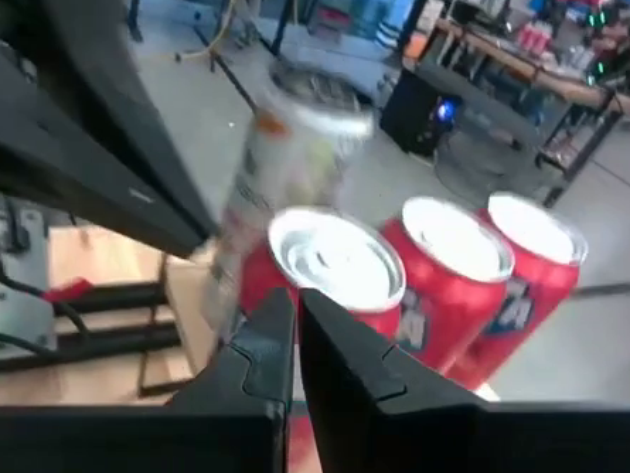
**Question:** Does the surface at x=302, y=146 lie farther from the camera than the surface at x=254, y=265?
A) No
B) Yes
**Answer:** B

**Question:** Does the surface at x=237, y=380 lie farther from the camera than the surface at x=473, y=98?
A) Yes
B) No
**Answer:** B

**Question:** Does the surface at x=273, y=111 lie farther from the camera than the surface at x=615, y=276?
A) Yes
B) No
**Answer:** B

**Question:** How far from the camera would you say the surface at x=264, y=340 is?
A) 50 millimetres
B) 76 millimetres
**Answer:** B

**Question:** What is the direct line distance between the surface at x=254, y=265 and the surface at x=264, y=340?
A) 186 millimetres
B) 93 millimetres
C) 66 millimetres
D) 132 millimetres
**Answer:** B

